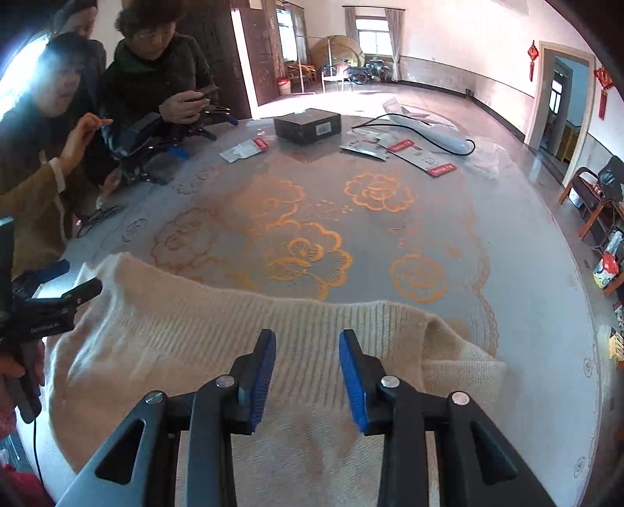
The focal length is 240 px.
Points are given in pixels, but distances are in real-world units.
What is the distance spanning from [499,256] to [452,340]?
5.87 inches

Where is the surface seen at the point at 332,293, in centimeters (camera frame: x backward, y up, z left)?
(-21.6, -2.0, -2.3)

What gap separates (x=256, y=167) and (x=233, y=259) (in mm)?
218

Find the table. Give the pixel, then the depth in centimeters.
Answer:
(351,218), 27.8 centimeters

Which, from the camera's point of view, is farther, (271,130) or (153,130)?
(271,130)

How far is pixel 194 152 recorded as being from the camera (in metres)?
0.495

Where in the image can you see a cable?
(429, 137)

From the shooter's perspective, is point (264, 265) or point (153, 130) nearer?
point (264, 265)

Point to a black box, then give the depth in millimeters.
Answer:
(308, 124), 395 millimeters

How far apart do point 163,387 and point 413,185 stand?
0.382 m

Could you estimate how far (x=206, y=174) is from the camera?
15.83 inches

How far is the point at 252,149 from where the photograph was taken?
0.433 metres

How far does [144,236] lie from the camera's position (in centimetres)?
31.2

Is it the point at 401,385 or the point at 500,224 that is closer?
the point at 401,385

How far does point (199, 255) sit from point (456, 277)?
28.8 centimetres

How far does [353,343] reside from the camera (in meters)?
0.108

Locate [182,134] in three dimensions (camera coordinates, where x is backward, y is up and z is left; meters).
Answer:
(-0.463, 0.339, 0.307)

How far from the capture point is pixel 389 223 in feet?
0.873

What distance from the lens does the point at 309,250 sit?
253 millimetres

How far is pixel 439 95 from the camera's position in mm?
3789
